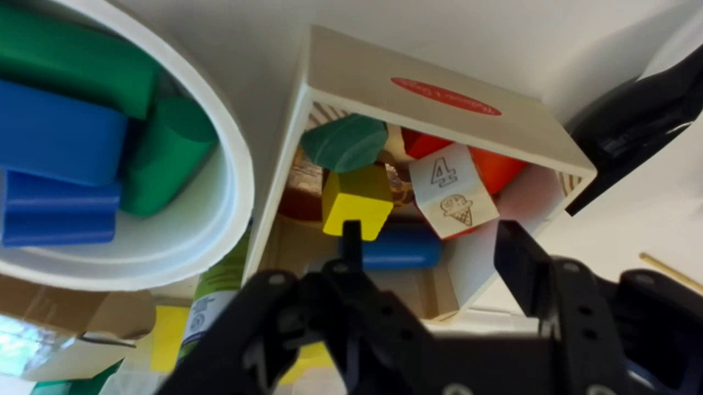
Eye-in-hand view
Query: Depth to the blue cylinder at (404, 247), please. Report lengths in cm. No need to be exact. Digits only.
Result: 23
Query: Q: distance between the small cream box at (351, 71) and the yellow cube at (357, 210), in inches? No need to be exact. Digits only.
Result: 3
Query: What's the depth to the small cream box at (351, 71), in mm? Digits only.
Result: 154
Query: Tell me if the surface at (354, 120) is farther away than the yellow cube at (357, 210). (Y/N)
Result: N.
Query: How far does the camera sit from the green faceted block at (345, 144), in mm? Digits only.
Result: 170
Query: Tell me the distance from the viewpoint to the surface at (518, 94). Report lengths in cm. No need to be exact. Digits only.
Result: 21
